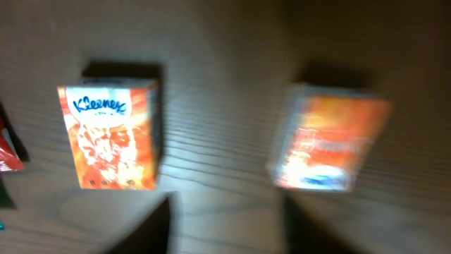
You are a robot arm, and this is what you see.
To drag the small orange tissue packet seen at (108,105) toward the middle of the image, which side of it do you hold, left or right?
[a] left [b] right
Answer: b
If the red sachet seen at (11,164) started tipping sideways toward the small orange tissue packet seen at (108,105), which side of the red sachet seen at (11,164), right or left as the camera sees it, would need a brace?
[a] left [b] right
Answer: b
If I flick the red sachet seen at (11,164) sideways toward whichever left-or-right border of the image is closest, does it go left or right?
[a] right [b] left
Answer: b
